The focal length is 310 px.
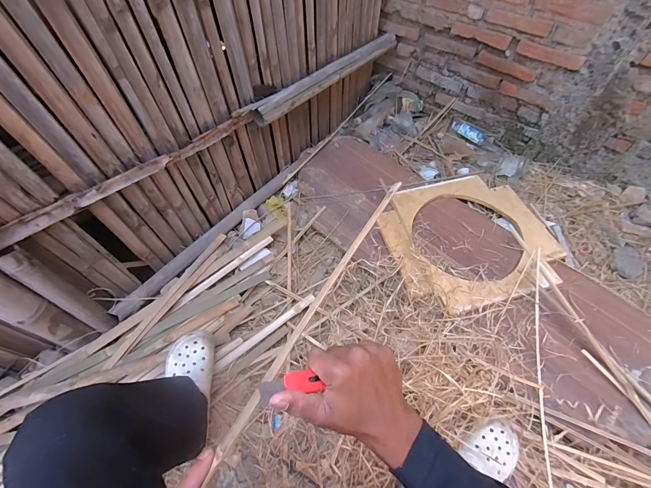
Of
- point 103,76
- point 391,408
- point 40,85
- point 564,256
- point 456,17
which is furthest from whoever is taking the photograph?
point 456,17

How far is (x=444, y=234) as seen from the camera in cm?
97.9

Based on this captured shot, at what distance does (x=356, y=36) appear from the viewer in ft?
3.68

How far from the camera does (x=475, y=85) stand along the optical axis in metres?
1.20

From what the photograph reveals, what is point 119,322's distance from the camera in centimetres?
81.1

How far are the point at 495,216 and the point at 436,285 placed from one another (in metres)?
0.37

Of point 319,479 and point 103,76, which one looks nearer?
point 103,76

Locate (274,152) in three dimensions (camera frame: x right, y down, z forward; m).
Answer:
(-0.179, -0.320, 1.093)

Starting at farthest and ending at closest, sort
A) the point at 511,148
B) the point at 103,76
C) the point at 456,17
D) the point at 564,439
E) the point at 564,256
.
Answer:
1. the point at 511,148
2. the point at 456,17
3. the point at 564,256
4. the point at 564,439
5. the point at 103,76

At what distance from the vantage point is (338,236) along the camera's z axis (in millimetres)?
997

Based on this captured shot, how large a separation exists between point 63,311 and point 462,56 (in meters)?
1.47

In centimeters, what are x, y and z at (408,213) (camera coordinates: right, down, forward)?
(26.8, -9.9, 101.1)

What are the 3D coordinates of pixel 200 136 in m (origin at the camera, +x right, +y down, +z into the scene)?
(-0.322, -0.279, 0.811)

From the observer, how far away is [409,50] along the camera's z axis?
1278 mm

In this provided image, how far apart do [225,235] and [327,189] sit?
37.8 cm

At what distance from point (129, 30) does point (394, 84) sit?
1.04 meters

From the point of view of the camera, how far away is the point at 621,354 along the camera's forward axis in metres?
0.76

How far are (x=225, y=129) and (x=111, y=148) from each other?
278 mm

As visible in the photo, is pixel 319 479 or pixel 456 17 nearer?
pixel 319 479

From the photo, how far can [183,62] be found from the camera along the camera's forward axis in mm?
710

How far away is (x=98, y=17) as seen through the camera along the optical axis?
553 mm

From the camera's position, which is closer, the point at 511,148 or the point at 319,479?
the point at 319,479

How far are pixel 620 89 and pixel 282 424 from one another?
1337 millimetres
